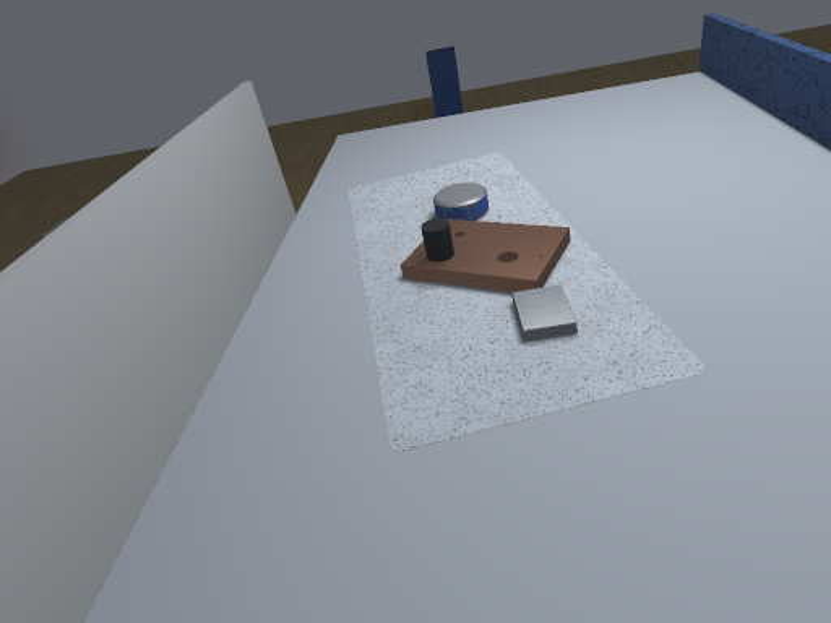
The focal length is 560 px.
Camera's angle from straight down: 56°
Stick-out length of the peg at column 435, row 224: 45 mm
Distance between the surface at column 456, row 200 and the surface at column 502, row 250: 161 mm
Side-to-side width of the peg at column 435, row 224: 38 mm
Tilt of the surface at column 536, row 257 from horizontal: 0°
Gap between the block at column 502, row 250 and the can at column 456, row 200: 20 mm
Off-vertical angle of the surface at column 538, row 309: 90°
